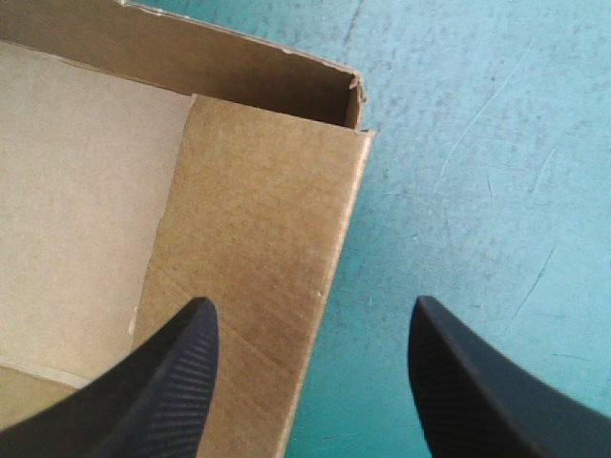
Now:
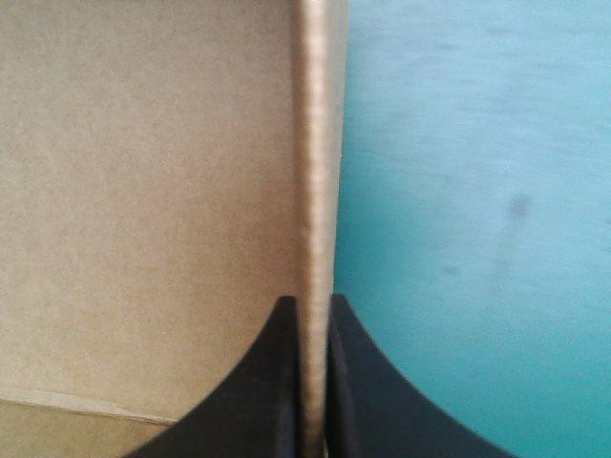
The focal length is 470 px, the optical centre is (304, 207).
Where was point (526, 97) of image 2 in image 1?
out of view
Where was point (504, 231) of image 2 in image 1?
out of view
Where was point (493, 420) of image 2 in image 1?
out of view
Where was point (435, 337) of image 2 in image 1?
[591, 320]
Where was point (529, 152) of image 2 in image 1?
out of view
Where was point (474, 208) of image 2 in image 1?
out of view
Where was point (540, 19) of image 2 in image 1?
out of view
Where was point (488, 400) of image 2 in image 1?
out of view
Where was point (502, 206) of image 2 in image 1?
out of view
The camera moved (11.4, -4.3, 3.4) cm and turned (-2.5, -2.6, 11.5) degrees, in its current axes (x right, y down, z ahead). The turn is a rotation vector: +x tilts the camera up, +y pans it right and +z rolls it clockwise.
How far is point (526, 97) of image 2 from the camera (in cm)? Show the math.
Match in image 1: out of view, so can't triangulate
Depth by eye ≈ 20.0 cm
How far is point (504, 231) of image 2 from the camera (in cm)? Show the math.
Match in image 1: out of view, so can't triangulate
Depth by eye ≈ 20.8 cm
